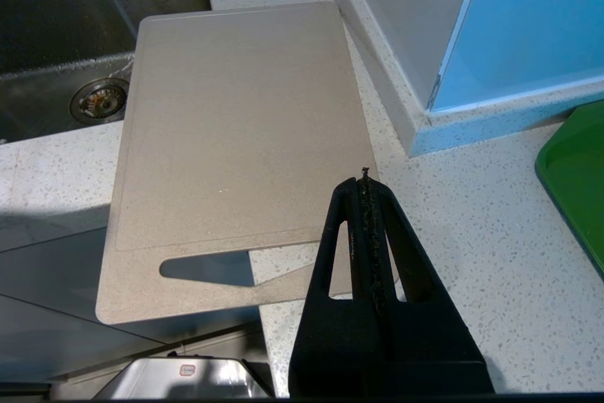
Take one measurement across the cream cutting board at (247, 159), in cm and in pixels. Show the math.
Real size ≈ 25.1 cm
Edges: (116, 171), (372, 148)
Size in the image = √((372 - 116)² + (171 - 148)²) = 257 px
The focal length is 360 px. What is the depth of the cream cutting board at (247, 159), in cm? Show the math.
Distance from the camera = focal length · real size / size in the image = 360 · 25.1 / 257 = 35.2 cm
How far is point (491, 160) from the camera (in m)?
0.34
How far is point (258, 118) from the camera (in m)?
0.37
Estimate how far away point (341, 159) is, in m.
0.34
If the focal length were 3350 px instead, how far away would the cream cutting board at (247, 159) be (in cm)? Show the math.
Distance from the camera = focal length · real size / size in the image = 3350 · 25.1 / 257 = 327.2 cm
